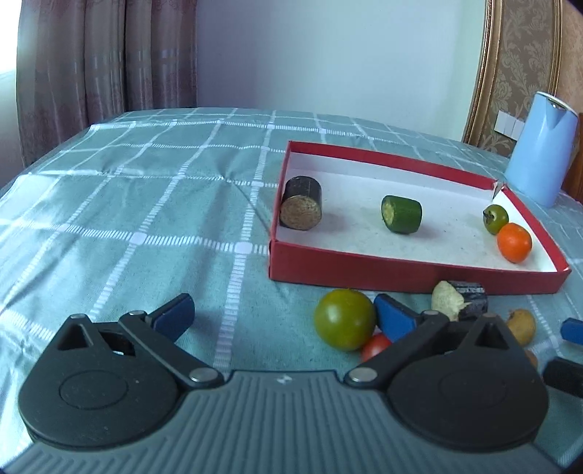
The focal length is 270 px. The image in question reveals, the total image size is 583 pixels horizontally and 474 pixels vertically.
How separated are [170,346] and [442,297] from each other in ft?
0.520

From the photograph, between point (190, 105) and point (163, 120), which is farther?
point (190, 105)

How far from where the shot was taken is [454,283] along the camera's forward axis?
0.145 m

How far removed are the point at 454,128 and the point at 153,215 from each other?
1164mm

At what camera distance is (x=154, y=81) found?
93.0cm

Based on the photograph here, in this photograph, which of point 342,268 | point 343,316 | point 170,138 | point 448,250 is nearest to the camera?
point 343,316

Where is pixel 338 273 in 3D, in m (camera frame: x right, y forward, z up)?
(0.034, 0.167, -0.027)

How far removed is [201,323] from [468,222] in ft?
0.964

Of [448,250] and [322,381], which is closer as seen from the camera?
[322,381]

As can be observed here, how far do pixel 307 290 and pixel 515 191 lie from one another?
503 mm

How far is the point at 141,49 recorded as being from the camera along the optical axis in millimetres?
700

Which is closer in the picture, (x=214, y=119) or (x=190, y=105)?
(x=214, y=119)

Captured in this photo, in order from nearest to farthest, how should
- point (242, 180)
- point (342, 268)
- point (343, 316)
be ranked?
point (343, 316)
point (342, 268)
point (242, 180)

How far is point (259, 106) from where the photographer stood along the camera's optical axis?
1128 mm

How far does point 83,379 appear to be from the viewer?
0.047 metres

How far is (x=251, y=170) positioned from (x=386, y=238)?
16.9 centimetres

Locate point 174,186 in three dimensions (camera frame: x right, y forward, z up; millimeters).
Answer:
(-114, 266, 46)

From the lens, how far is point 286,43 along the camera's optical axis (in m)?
0.936

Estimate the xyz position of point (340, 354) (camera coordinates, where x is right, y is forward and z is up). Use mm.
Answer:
(32, 139, -69)

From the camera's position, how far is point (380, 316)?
13.0cm

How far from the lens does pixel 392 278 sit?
0.540ft

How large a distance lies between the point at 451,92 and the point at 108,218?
46.84 inches

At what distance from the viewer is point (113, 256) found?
0.588 feet
